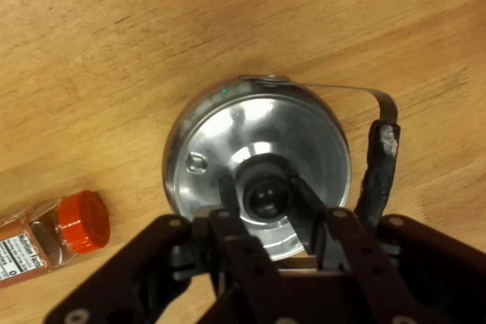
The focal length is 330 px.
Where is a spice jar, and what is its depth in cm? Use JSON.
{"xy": [27, 243], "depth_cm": 22.0}
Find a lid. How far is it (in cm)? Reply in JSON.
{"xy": [83, 214], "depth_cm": 22.7}
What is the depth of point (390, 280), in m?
0.084
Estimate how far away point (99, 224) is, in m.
0.241
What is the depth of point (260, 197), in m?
0.159
